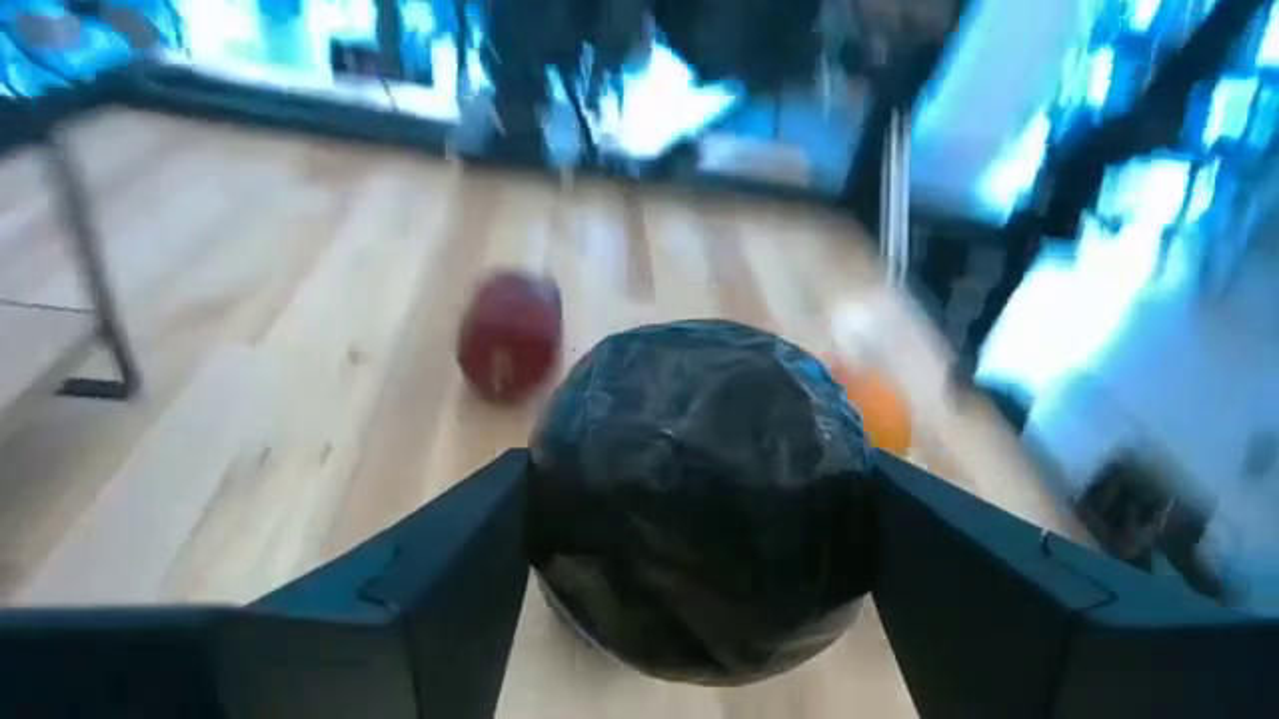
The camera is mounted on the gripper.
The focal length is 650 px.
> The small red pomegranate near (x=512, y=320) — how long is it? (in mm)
I'd guess 78mm.
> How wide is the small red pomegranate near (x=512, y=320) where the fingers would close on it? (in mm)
Somewhere near 55mm.
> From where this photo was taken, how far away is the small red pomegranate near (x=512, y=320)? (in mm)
Approximately 355mm.
